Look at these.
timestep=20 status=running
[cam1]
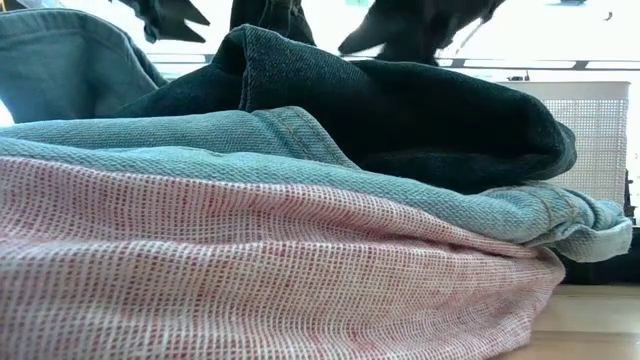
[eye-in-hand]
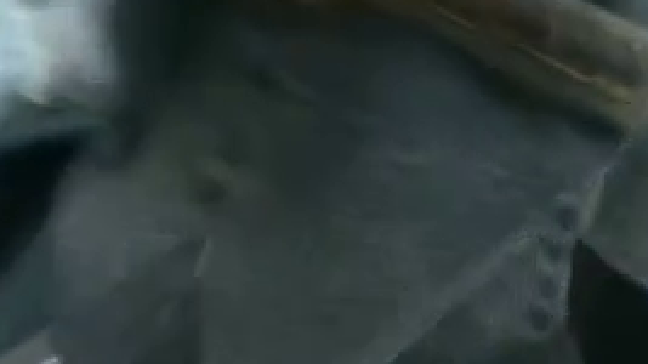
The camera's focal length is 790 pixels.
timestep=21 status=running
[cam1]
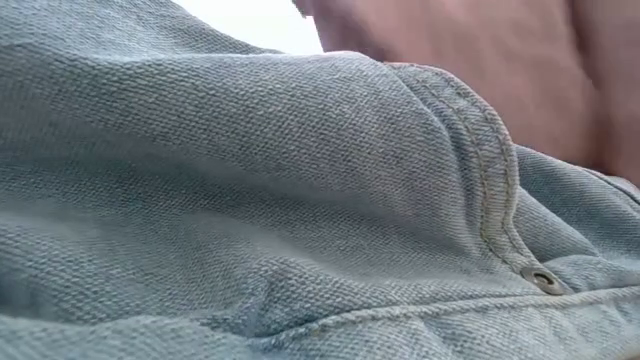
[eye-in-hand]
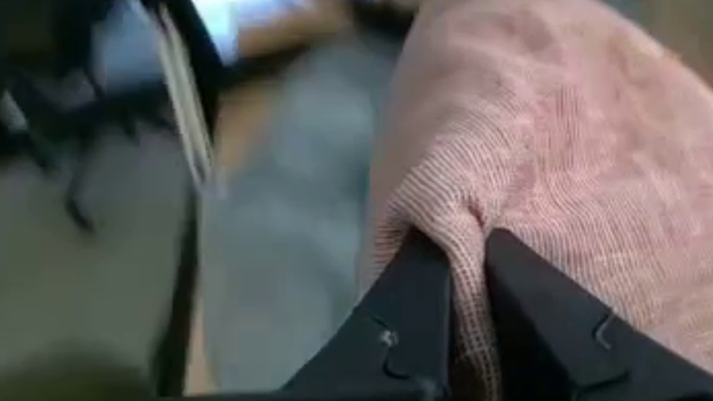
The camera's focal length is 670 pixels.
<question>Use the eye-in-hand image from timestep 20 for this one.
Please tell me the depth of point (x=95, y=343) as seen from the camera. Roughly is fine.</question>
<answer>7 centimetres</answer>
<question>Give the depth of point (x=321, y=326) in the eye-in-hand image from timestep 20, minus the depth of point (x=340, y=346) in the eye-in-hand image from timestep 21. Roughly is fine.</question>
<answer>8 centimetres</answer>
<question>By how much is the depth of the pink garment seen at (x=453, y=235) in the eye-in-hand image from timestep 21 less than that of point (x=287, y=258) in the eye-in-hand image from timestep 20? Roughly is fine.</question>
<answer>6 centimetres</answer>
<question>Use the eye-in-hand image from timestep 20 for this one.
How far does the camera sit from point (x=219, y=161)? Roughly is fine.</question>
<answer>16 centimetres</answer>
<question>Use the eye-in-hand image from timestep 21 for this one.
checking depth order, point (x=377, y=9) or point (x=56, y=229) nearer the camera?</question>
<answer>point (x=377, y=9)</answer>
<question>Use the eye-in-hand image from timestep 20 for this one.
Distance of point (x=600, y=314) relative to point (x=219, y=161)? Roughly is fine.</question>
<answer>9 centimetres</answer>
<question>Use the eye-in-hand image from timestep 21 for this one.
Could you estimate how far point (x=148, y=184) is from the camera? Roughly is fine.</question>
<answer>227 centimetres</answer>
